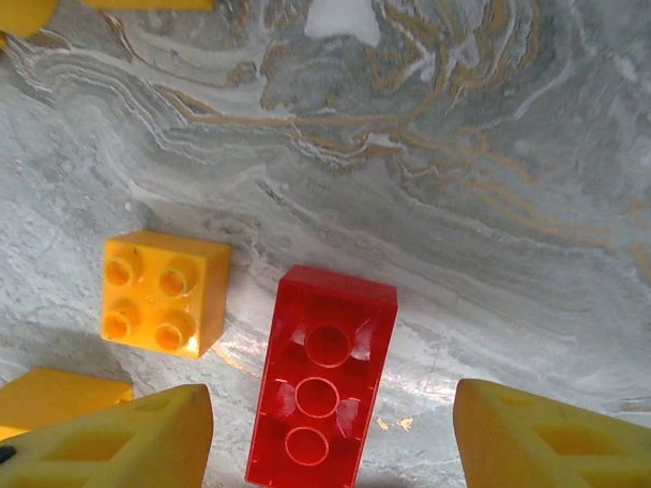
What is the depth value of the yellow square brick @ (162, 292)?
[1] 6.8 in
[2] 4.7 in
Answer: [2] 4.7 in
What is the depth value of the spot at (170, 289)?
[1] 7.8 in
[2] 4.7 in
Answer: [2] 4.7 in
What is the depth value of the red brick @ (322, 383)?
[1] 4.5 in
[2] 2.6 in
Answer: [1] 4.5 in
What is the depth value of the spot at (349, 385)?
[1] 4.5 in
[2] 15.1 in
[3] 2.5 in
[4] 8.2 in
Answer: [1] 4.5 in
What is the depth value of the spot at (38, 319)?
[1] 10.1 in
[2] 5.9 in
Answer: [2] 5.9 in
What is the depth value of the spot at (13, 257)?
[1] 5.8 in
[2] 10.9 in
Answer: [1] 5.8 in
